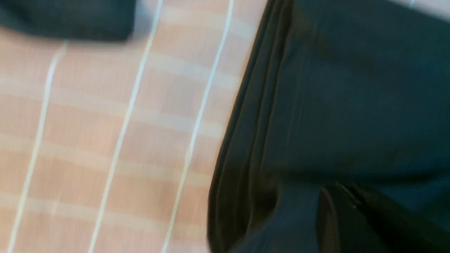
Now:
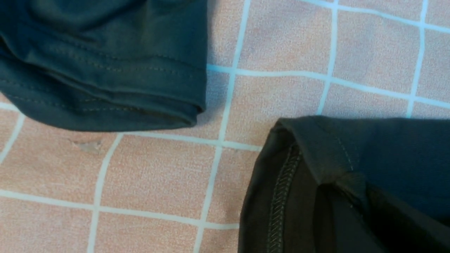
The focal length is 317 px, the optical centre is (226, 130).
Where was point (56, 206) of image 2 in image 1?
[14, 90]
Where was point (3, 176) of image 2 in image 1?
out of view
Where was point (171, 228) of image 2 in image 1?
[104, 115]
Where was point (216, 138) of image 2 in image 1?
[142, 52]
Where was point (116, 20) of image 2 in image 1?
out of view
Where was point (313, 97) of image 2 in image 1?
[214, 32]
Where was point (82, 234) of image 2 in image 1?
[35, 113]
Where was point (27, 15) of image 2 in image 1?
out of view
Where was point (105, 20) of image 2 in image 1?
out of view
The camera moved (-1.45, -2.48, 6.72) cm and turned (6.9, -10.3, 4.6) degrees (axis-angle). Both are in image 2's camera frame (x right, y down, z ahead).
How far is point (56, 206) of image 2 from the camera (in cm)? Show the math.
Match in image 1: (14, 90)
Lens distortion: small
With the camera's turn undone = (14, 90) rotated by (-6.9, 10.3, -4.6) degrees = (88, 144)
Disparity in y = 144 − 206 = -62 px
Pixels from centre = 144 − 130 = 14 px
Depth = (focal length × move down − pixels from centre × move ahead) ÷ disparity = (317 × (-2.48) − 14 × 6.72) ÷ (-62) = (-786.16 − 94.08) ÷ (-62) = -880.24 ÷ (-62) = 14.2 cm
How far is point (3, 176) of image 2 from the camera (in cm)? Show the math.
Match in image 1: out of view, so can't triangulate
Estimated depth ≈ 14.2 cm
